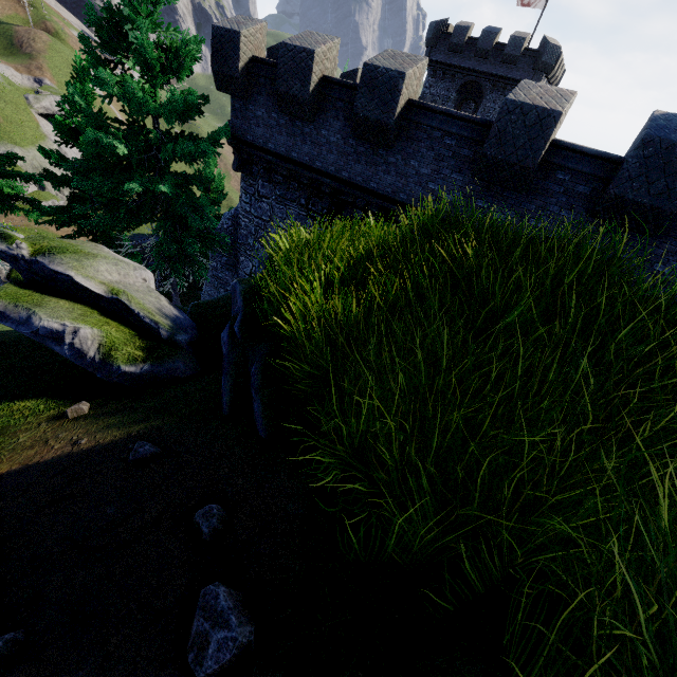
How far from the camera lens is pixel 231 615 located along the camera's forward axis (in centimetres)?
150

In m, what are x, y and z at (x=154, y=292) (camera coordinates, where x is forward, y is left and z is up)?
(5.68, 3.08, 0.77)

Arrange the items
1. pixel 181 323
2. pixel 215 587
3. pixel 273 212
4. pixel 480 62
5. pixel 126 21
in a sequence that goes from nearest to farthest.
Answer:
pixel 215 587 → pixel 181 323 → pixel 126 21 → pixel 273 212 → pixel 480 62

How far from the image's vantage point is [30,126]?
3972 cm

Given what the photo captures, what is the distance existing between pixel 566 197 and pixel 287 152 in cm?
903

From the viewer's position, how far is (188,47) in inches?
413

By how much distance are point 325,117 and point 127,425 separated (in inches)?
439

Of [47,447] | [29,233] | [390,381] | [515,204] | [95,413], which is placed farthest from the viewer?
[29,233]

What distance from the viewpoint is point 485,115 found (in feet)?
107

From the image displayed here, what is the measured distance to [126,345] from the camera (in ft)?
14.6

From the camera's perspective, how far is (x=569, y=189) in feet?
27.7

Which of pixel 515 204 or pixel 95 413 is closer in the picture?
pixel 95 413

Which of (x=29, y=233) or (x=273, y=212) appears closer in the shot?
(x=273, y=212)

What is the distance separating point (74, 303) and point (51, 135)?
2143 inches

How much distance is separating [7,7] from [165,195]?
3054 inches

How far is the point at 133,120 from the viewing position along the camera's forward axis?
37.9ft

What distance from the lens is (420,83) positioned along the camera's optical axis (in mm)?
9703

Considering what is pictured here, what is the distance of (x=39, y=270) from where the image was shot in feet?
16.0

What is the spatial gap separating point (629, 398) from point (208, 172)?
1102 inches

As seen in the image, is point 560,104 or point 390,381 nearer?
point 390,381

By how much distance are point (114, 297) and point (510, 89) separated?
128 feet

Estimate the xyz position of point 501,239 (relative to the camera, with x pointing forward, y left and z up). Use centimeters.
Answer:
(374, -180, 109)

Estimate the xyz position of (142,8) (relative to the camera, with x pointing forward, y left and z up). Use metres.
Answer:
(9.53, 5.53, 9.28)
